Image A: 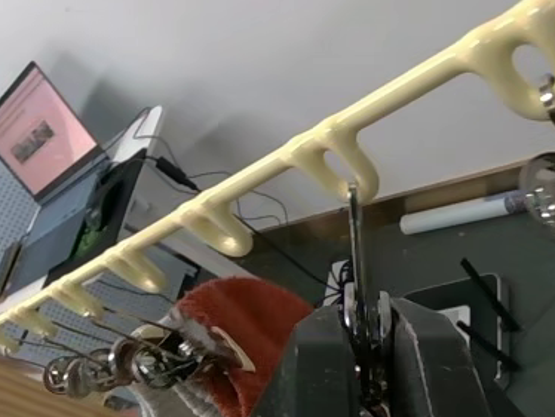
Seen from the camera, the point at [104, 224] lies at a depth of 1129 mm.
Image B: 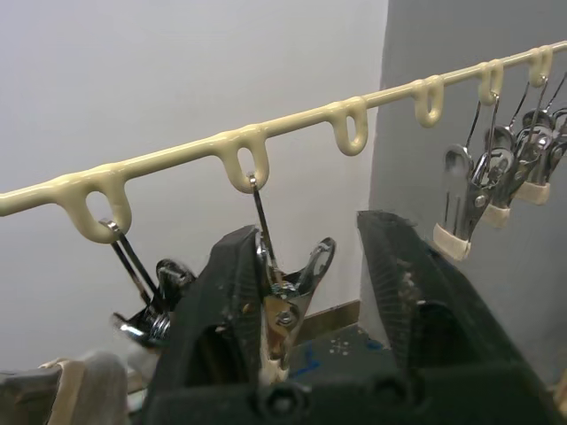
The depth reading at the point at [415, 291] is 70 mm.
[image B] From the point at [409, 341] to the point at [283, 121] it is 101 mm.
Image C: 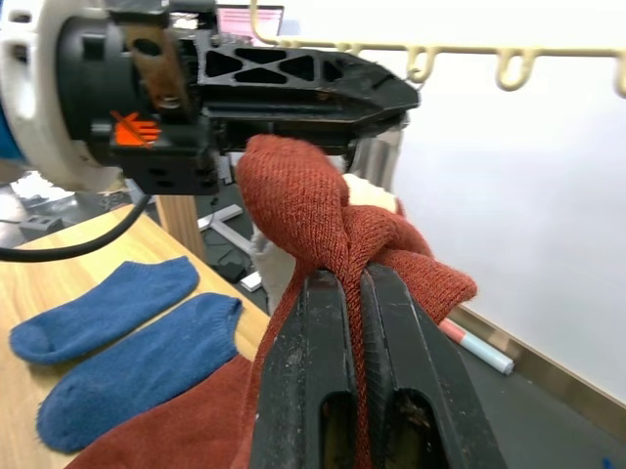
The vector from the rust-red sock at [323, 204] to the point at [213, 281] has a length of 380 mm.
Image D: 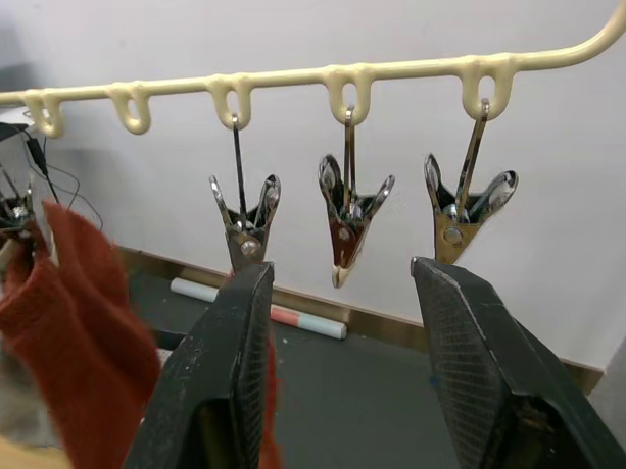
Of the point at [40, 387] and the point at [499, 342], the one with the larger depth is the point at [40, 387].
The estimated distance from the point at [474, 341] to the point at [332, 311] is 1169 mm.
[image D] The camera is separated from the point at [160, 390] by 63 mm.
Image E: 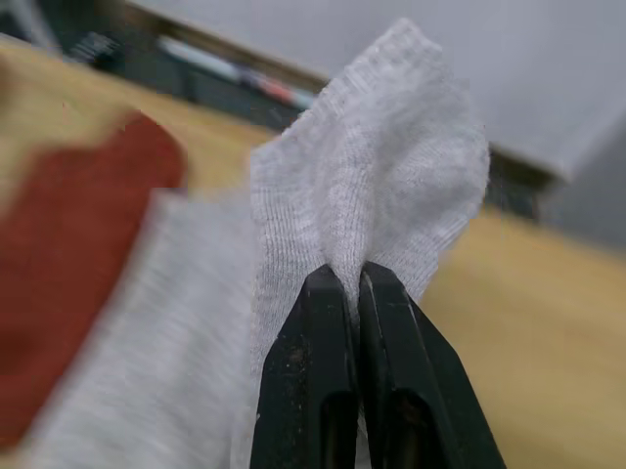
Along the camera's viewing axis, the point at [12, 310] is 195 mm out.
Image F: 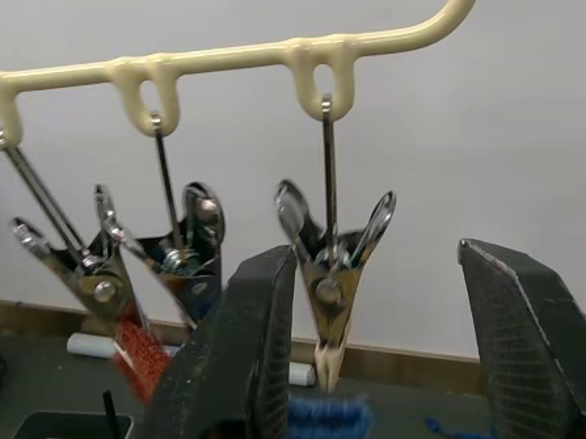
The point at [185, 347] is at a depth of 71 mm.
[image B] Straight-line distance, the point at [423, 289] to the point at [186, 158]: 97 mm.
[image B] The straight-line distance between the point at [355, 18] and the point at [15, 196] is 824 mm.
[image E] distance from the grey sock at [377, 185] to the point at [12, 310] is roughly 204 mm
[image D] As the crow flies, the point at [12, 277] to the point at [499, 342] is 212 mm.
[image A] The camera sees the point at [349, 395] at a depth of 69 mm.
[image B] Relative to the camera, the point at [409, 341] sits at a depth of 70 mm.
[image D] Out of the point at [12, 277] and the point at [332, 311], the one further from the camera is the point at [332, 311].
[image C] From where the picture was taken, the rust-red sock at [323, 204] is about 98 mm away.
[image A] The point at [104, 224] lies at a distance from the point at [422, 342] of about 1106 mm.
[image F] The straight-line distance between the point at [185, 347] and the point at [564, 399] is 49 mm.
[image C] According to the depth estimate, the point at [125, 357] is 348 mm from the camera.
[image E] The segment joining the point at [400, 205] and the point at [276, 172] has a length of 39 mm.
